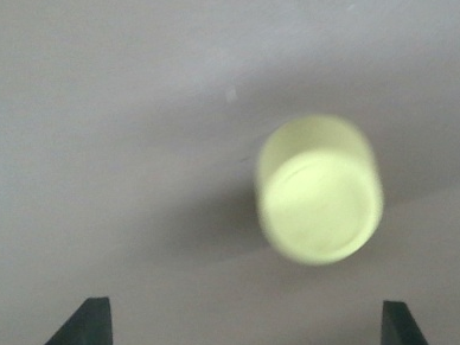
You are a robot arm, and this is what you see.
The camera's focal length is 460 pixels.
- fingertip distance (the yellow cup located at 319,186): 72 mm.
